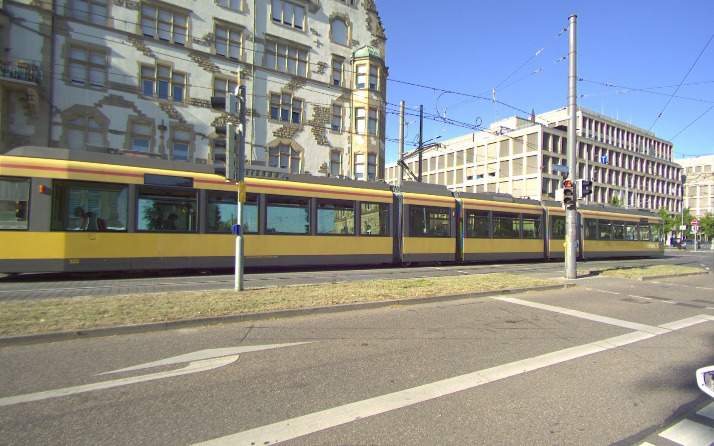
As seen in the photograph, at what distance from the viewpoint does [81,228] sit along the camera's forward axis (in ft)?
37.6

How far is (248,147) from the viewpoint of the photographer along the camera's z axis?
25721 mm

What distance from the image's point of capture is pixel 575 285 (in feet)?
32.8

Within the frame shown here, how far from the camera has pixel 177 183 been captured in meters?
10.5

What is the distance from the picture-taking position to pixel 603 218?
90.9 feet

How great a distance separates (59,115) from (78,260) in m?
16.1

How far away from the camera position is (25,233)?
8.91 meters

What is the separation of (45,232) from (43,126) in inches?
598

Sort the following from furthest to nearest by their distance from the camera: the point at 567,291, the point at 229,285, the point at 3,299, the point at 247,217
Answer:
1. the point at 247,217
2. the point at 567,291
3. the point at 229,285
4. the point at 3,299

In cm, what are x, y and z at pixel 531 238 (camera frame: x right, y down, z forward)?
(903, 64, 1927)

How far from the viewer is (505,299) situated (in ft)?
25.6

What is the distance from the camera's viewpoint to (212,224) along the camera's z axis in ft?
35.9

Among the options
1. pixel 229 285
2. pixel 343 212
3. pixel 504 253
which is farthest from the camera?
pixel 504 253

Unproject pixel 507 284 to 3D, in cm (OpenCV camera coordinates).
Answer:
(368, 140, 912)

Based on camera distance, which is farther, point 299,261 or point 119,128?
point 119,128

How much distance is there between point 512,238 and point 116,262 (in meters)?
16.6

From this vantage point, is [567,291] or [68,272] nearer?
[567,291]

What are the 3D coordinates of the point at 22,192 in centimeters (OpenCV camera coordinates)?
(-828, -78, 898)

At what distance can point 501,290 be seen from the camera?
8.73m

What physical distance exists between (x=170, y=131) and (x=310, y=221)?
14.1 m

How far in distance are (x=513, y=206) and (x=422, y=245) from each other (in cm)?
632

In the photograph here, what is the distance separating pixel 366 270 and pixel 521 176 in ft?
195

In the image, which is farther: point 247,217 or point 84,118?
point 84,118
